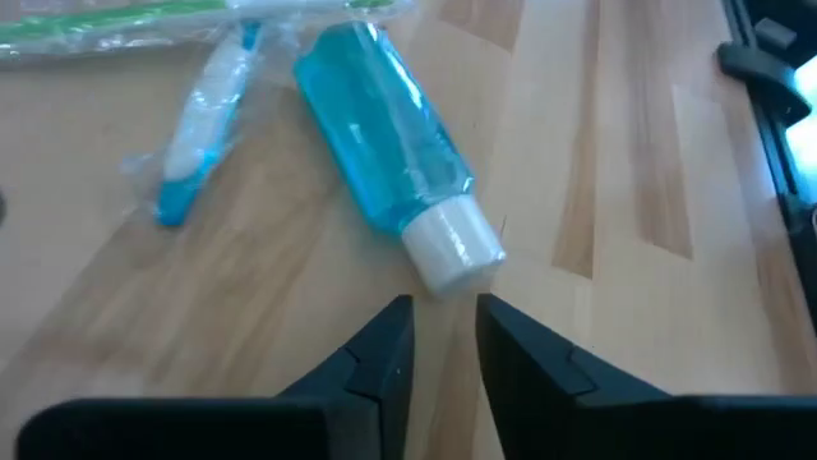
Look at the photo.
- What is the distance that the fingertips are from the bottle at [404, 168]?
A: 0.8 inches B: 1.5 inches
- B: 1.5 inches
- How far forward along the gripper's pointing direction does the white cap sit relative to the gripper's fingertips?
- 0.2 inches
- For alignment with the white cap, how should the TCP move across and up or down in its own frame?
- Right: 0.0 inches / up: 0.7 inches
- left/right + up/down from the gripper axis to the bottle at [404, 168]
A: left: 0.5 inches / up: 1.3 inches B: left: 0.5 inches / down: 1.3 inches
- A: left: 0.5 inches / up: 1.3 inches
